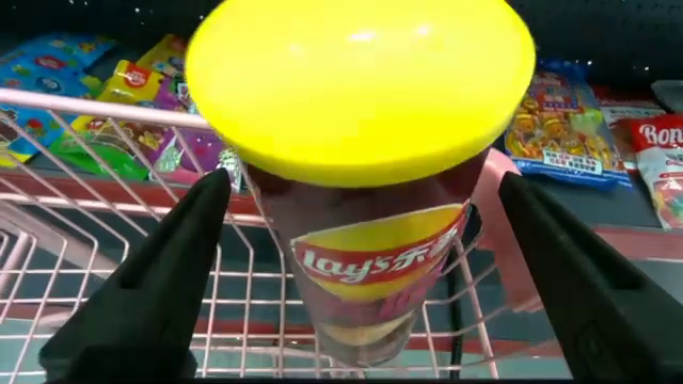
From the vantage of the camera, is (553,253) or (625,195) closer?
(553,253)

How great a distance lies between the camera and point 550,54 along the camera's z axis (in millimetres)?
549

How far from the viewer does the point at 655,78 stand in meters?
0.59

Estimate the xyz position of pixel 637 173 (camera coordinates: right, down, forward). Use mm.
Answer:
(404, -36, 472)

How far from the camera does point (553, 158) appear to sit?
0.43 meters

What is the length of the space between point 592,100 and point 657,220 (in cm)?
18.3

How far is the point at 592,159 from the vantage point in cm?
43.9

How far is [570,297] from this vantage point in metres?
0.09

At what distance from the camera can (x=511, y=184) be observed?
12.0cm

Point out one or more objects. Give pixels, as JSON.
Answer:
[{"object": "can", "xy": [368, 256]}]

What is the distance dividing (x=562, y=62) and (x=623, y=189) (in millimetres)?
218

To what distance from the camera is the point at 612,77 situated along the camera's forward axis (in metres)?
0.58

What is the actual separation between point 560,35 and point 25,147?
0.73 metres

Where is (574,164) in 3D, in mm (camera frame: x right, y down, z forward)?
(292, -44, 434)

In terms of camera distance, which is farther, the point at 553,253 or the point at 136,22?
the point at 136,22

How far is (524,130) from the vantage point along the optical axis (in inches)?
17.86

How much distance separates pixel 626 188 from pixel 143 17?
28.39 inches
